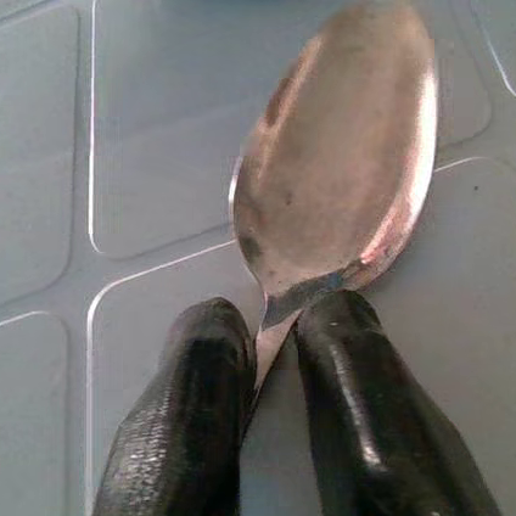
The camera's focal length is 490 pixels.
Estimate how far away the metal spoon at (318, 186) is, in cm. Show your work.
True span: about 4.4 cm
Edge pixels: (245, 145), (409, 237)
Apparent span = sqrt((409 - 245)^2 + (237 - 145)^2) = 188 px
Distance from the camera = focal length * true span / apparent span = 490 * 4.4 / 188 = 11.5 cm
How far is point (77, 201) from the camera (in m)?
0.13
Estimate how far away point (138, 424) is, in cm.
6.5
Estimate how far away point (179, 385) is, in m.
0.07
